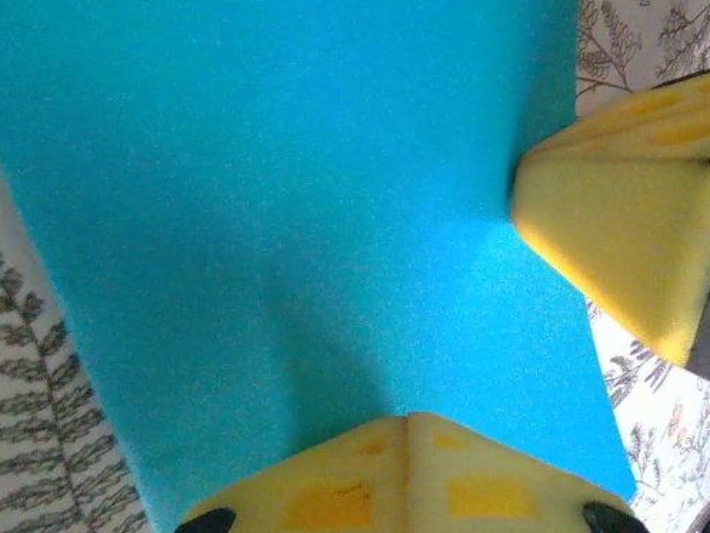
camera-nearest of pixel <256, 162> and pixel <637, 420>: pixel <256, 162>
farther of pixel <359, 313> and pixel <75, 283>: pixel <359, 313>
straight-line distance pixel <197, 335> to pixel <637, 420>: 17cm
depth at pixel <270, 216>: 7cm
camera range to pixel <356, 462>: 8cm
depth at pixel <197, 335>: 7cm
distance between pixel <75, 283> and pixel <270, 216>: 2cm
